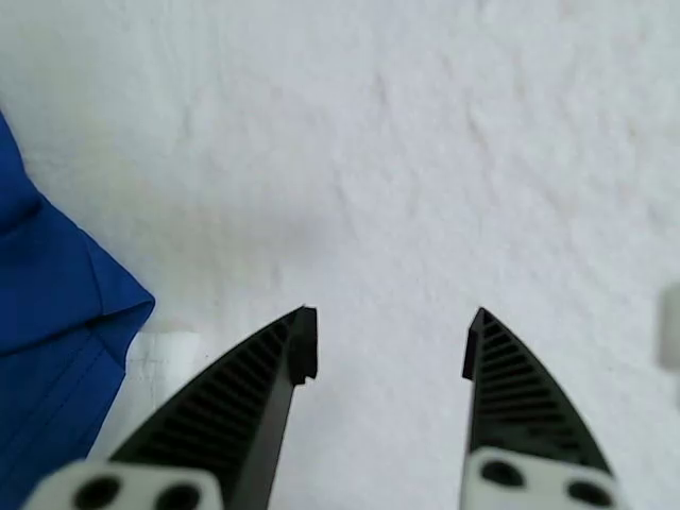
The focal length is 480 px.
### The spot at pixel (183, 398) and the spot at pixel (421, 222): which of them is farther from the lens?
The spot at pixel (421, 222).

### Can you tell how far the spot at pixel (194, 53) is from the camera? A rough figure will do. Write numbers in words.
Eight inches.

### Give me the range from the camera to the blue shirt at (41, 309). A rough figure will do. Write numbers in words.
Seven inches.

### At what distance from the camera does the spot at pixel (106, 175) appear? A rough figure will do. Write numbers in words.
Eight inches.

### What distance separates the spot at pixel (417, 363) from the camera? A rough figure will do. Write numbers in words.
Eight inches.

